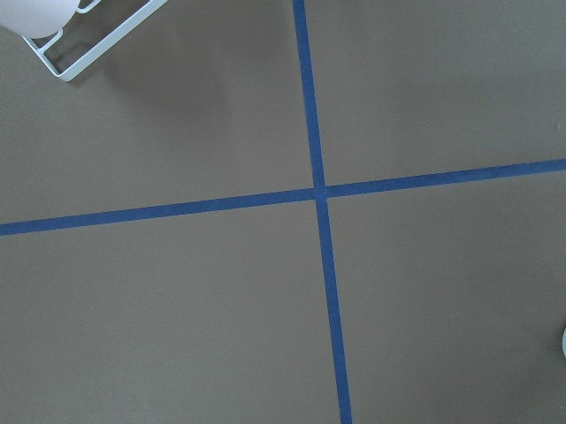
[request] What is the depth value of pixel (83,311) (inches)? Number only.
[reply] 13.9
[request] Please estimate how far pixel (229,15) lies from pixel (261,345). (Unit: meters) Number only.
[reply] 0.282
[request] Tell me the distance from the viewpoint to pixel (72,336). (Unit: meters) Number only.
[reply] 0.355
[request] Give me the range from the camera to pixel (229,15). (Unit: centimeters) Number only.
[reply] 34.6
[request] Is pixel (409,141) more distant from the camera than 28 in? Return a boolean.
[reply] False
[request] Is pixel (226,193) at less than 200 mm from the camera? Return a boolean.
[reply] False
